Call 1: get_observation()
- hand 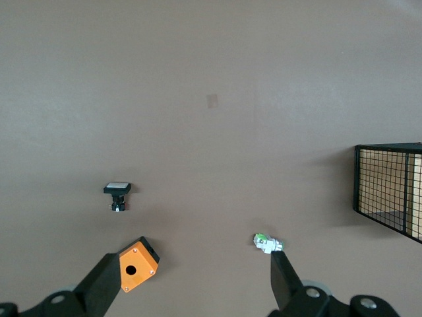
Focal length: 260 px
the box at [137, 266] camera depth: 52.4 cm
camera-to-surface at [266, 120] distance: 57.1 cm
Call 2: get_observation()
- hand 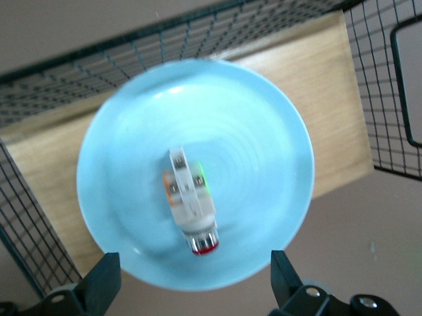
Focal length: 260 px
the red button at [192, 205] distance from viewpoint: 19.6 cm
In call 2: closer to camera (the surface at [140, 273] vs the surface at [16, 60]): The surface at [140, 273]
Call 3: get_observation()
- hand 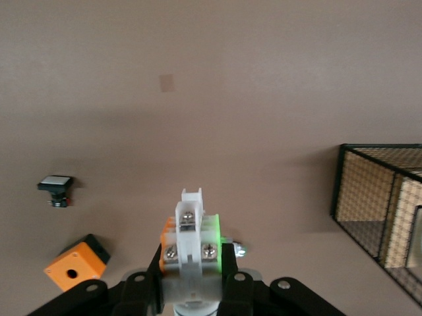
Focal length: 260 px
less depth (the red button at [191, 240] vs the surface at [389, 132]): The red button at [191, 240]
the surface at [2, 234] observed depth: 52.4 cm
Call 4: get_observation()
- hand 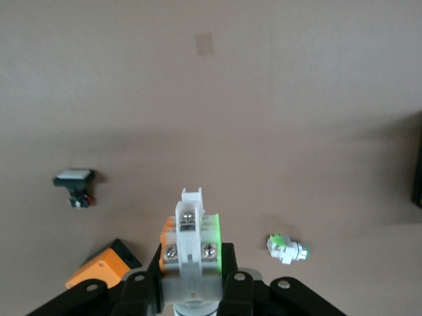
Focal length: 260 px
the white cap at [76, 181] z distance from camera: 37.9 cm
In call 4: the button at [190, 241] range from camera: 12.3 cm
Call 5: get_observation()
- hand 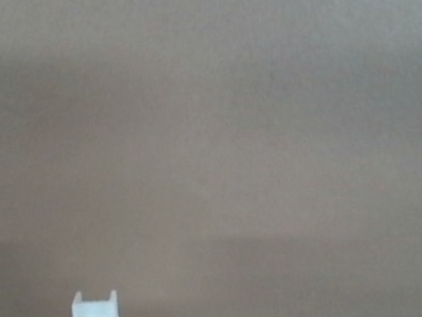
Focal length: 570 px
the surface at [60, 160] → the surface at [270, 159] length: 7.3 cm
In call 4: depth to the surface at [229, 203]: 42.1 cm
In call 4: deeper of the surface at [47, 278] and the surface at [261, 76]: The surface at [47, 278]
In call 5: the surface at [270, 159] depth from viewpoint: 20.5 cm
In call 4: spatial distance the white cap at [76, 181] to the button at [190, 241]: 32.1 cm
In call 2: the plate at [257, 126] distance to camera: 21.8 cm
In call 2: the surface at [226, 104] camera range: 21.0 cm
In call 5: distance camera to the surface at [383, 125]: 20.7 cm
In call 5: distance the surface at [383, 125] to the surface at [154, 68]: 8.1 cm
